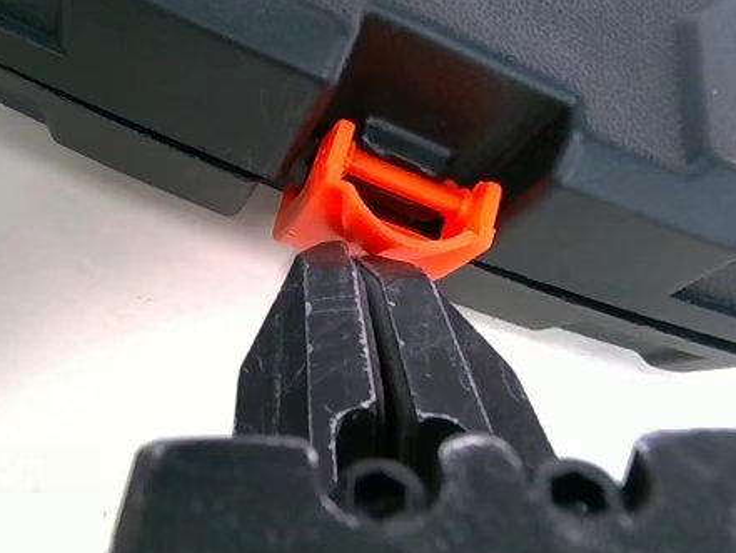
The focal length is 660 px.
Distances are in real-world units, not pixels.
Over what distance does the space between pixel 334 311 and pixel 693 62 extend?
0.076 metres

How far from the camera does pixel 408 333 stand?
0.073 metres

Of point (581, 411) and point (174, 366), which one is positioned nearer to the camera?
point (174, 366)

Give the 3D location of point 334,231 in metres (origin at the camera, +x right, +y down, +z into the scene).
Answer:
(-0.005, -0.007, 0.100)

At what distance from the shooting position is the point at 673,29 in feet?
0.365

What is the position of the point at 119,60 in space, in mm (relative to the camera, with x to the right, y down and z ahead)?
(-35, -31, 90)

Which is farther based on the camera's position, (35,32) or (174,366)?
(174,366)

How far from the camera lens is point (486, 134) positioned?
0.333ft

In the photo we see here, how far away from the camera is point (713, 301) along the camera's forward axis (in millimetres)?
124

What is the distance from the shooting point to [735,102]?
11.0cm

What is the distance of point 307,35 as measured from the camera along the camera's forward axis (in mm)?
85

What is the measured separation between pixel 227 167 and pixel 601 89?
6.0 centimetres

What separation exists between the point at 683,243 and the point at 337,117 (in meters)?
0.055

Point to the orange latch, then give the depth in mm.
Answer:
(389,206), 104 mm

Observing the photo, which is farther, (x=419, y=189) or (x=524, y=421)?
(x=419, y=189)

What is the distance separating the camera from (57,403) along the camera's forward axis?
111 mm

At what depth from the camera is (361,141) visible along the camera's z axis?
0.322 feet

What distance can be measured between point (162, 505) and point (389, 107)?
0.068 metres
